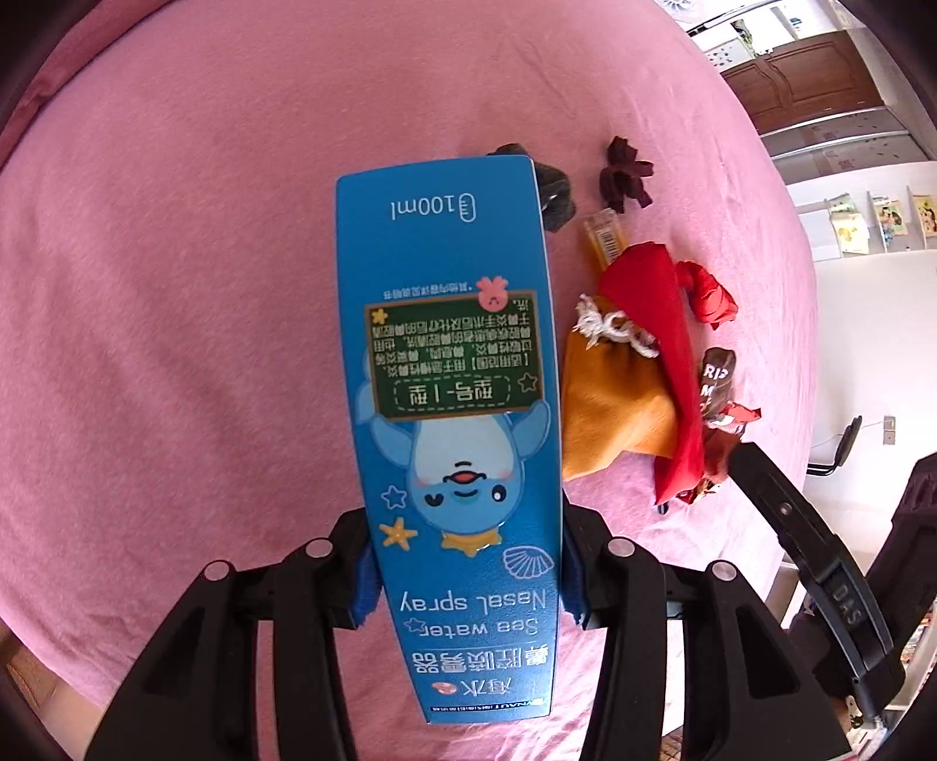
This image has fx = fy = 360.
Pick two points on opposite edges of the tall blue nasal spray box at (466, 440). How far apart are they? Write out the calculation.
True size ≈ 4.6 cm
Edges: (356, 450), (559, 433)
Size in pixels = √((559 - 356)² + (450 - 433)²) = 204 px
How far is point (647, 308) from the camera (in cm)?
20.7
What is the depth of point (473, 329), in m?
0.075
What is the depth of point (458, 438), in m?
0.077
